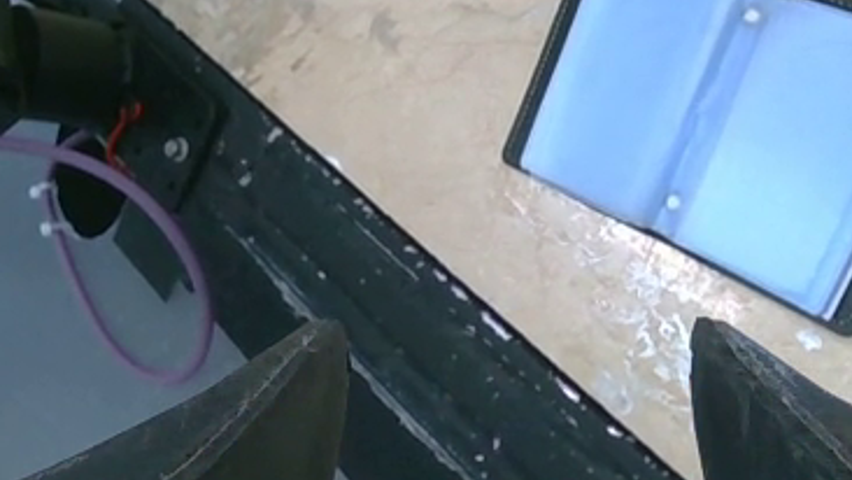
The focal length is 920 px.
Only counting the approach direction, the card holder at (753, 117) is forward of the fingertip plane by 15 cm.
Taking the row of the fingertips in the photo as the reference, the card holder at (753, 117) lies above it.
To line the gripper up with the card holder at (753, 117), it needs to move 8 cm right.
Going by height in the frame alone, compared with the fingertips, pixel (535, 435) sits lower.
